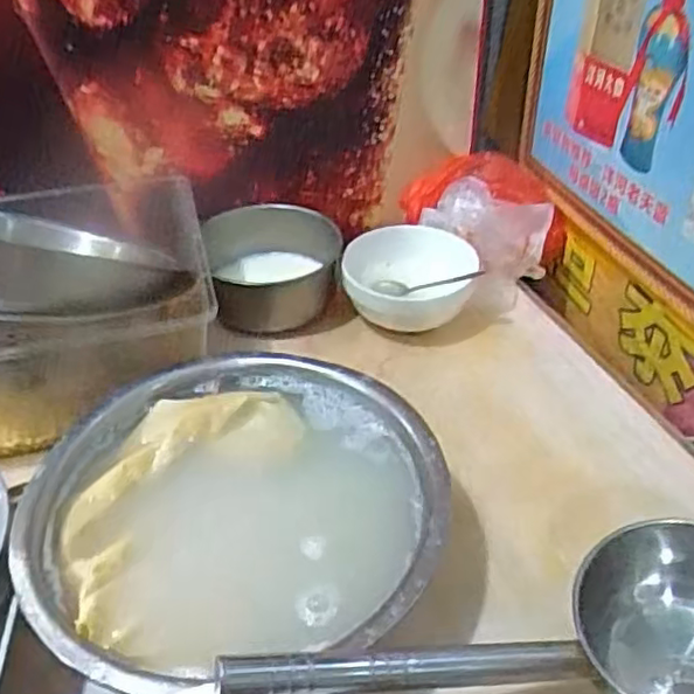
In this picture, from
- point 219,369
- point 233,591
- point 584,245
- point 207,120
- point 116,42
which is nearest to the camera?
point 233,591

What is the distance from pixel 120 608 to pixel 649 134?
26.58 inches

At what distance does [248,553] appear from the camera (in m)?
0.533

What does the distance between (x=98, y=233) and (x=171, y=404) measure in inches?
11.75

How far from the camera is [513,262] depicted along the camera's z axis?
0.922 m

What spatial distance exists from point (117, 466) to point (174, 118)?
17.17 inches

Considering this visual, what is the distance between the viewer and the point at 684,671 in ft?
1.752

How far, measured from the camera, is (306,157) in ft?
2.987

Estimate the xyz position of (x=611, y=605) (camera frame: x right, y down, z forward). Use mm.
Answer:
(203, 199, 563)

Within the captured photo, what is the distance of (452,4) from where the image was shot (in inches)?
34.65

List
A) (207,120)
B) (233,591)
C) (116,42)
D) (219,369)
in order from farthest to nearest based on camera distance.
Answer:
(207,120) → (116,42) → (219,369) → (233,591)

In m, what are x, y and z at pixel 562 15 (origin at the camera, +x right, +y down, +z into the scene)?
(0.268, -0.411, 0.910)

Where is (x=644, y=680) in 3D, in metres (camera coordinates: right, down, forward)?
(0.221, 0.248, 0.544)

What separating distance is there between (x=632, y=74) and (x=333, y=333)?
16.87 inches

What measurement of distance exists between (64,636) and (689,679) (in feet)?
1.438

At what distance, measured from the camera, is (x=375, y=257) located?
2.904 ft

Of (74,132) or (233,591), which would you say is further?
(74,132)

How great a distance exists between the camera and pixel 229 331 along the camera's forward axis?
0.846m

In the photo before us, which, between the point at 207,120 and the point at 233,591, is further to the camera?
the point at 207,120

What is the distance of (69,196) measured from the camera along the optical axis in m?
0.850

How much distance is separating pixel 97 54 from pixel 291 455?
0.486m

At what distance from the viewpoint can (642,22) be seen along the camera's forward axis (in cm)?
75.6

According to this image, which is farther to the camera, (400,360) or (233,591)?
(400,360)
